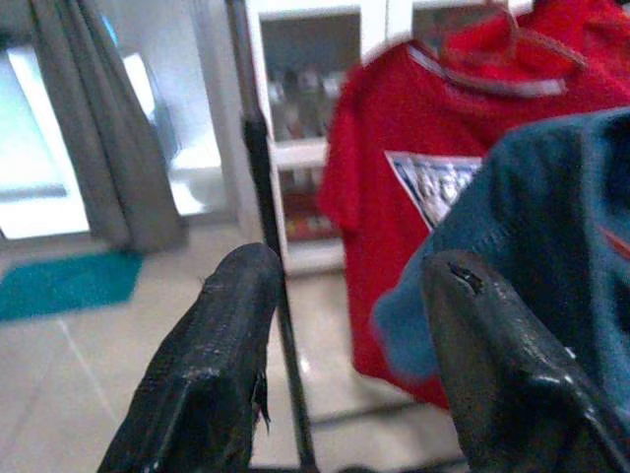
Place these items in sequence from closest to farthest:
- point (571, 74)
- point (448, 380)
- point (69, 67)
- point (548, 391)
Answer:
1. point (548, 391)
2. point (448, 380)
3. point (571, 74)
4. point (69, 67)

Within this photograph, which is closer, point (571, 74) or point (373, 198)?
point (571, 74)

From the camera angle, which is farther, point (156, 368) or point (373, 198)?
point (373, 198)

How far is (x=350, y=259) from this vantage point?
0.75 m

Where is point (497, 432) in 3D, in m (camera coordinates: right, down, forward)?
(0.029, 0.031, 0.066)

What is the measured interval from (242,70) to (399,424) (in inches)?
32.49

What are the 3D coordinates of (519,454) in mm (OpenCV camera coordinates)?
(32, 34, 64)

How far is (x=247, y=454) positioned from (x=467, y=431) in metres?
0.04

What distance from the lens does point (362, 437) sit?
35.83 inches

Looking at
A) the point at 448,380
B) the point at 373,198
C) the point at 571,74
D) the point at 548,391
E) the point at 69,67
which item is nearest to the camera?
the point at 548,391

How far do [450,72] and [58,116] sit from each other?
1234 millimetres

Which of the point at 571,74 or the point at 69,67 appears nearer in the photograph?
the point at 571,74

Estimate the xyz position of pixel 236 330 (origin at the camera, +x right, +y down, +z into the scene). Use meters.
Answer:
(-0.014, 0.015, 0.067)

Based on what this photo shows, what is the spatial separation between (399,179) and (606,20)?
0.957 feet

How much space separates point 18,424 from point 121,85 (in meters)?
0.96

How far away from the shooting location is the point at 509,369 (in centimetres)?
6.2

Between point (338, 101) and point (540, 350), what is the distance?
22.95 inches

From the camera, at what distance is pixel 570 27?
1.508 feet

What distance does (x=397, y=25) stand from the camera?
0.97 meters

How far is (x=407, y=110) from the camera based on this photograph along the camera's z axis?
538 millimetres

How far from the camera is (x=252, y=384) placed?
0.226 ft

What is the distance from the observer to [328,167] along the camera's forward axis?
2.157ft

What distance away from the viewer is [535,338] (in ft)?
0.21
